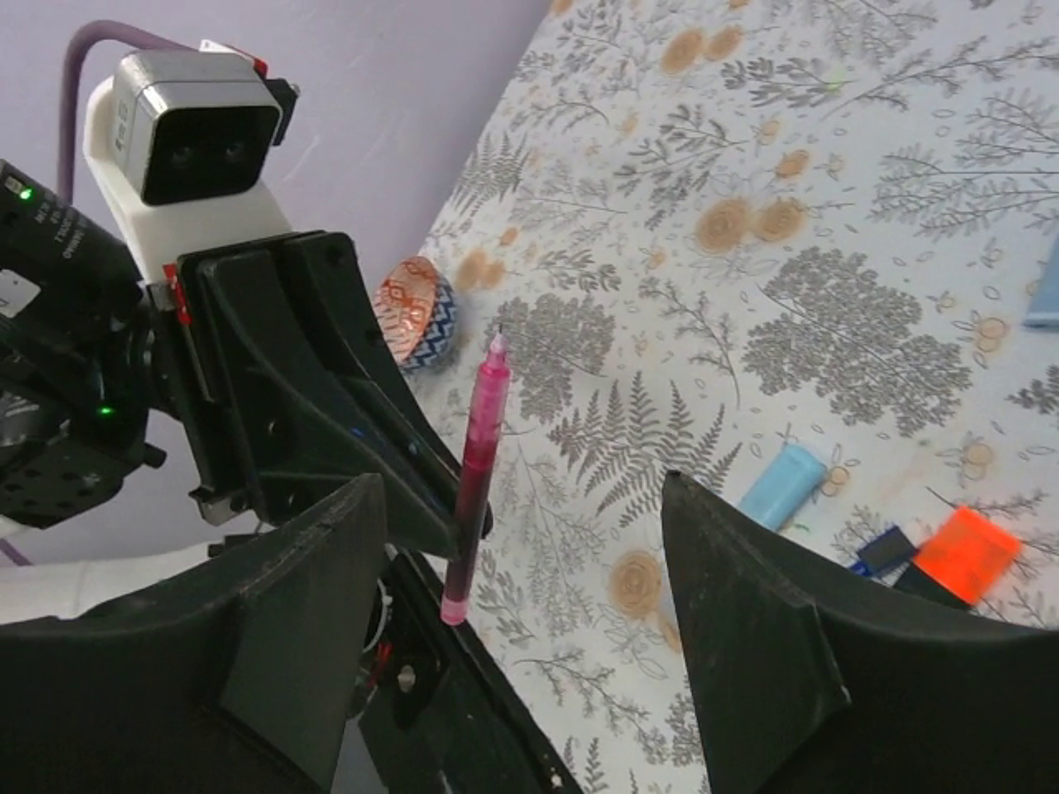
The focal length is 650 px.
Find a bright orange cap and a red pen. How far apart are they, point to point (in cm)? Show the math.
Bright orange cap: at (965, 558), depth ≈ 26.3 cm
Red pen: at (493, 376), depth ≈ 17.3 cm
Gap in the image plane ≈ 20.0 cm
Depth gap = 26.3 - 17.3 = 9.0 cm
Distance = sqrt(gap in the image plane^2 + depth gap^2) = sqrt(20.0^2 + 9.0^2) = 21.9 cm
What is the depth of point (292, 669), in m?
0.090
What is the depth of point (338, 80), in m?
0.648
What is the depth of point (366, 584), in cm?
12.9
